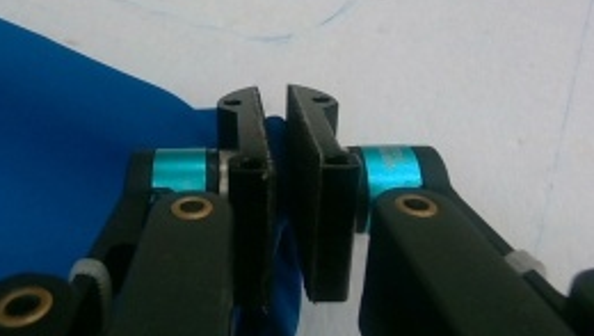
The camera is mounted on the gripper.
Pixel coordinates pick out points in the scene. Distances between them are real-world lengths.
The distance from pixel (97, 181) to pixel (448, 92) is 4.4 inches.
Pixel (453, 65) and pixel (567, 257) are 2.5 inches apart.
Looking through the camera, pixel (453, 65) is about 6.4 inches away.
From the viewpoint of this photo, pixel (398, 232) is 2.8 inches away.
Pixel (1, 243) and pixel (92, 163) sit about 1.4 inches from each other.
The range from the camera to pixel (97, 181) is 6.0 inches.
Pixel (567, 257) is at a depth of 5.2 inches.
